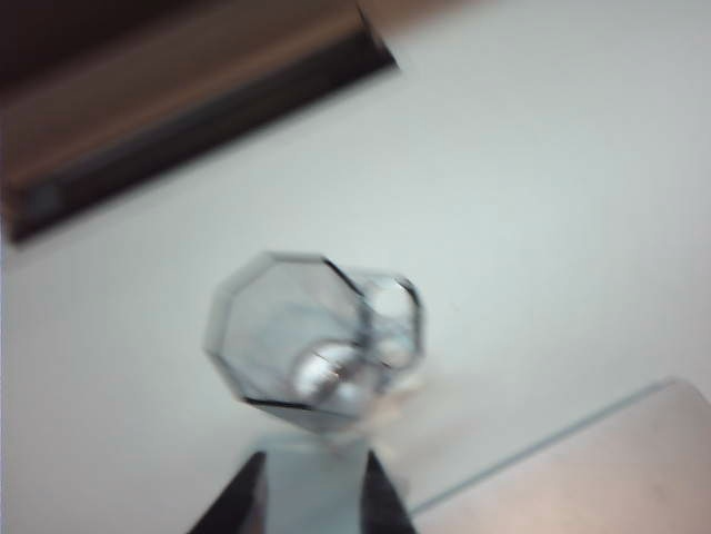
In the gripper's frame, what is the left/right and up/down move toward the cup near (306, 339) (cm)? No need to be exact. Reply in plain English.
You'd move 3 cm to the left and 14 cm down.

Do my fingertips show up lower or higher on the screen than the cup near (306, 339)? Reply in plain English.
In the frame, the fingertips appear lower than the cup near (306, 339).

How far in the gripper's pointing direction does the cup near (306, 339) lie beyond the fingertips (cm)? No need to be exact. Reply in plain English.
22 cm forward.

